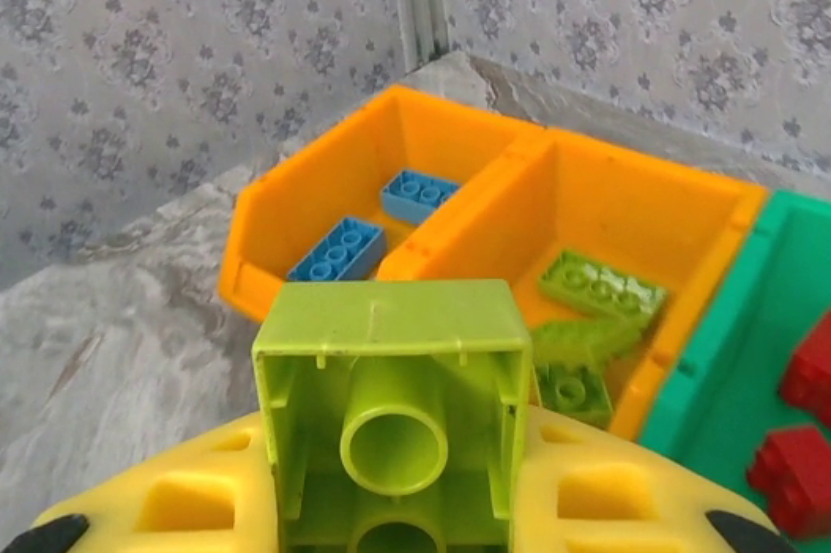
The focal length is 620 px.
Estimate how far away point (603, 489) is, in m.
0.070
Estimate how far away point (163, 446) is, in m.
0.327
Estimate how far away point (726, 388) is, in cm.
29.7
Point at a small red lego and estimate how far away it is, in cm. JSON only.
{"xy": [798, 471], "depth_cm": 23.4}
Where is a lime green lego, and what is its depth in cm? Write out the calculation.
Position in the image: (395, 383)
Edge pixels: (266, 436), (523, 433)
Apparent size = √((523 - 266)² + (436 - 433)²) = 257 px
True size ≈ 3.0 cm
Distance from the camera = focal length × true size / apparent size = 620 × 3.0 / 257 = 7.2 cm
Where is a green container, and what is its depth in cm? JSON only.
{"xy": [812, 257], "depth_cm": 28.6}
